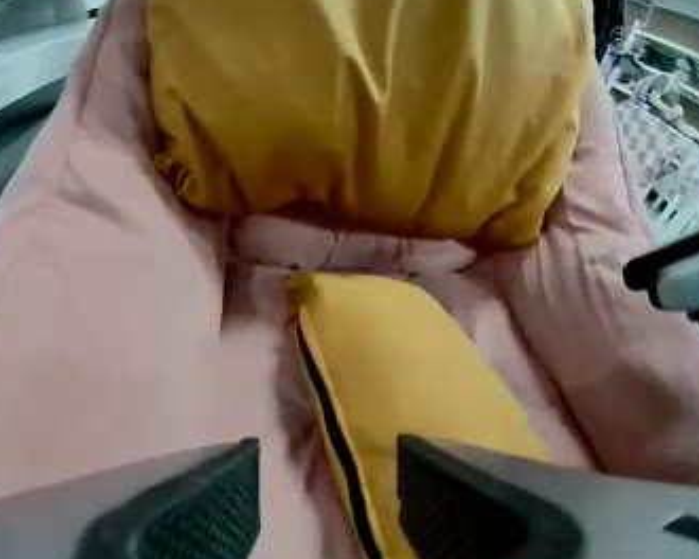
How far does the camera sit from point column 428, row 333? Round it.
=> 27 cm
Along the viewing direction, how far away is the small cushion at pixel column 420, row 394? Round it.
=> 22 cm
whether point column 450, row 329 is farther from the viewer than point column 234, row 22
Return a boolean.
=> True
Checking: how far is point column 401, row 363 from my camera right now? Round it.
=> 24 cm
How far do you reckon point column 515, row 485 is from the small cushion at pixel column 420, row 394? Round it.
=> 17 cm
